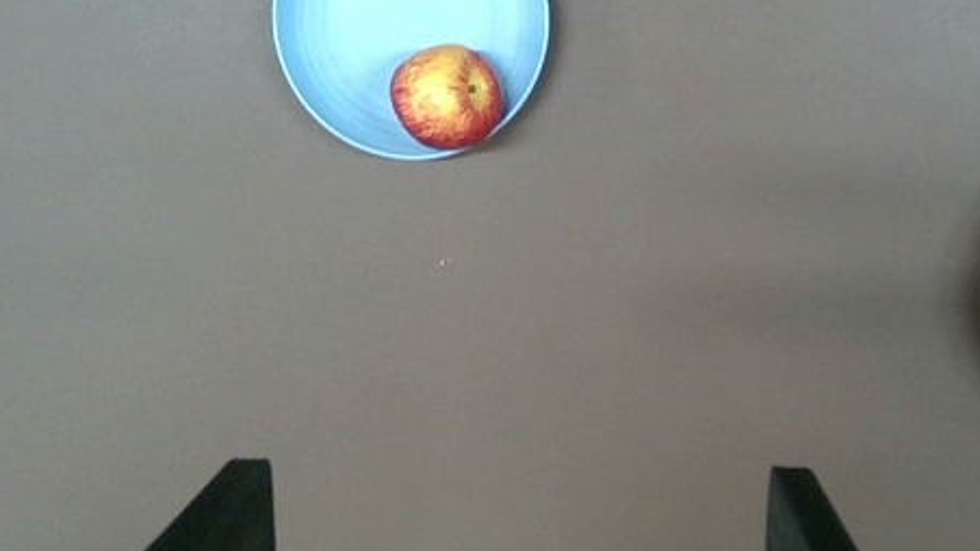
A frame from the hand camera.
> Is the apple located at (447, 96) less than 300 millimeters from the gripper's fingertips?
Nope.
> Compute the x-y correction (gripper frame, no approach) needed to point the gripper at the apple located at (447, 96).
77 millimeters left, 95 millimeters up.
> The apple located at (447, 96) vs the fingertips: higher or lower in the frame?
Higher.
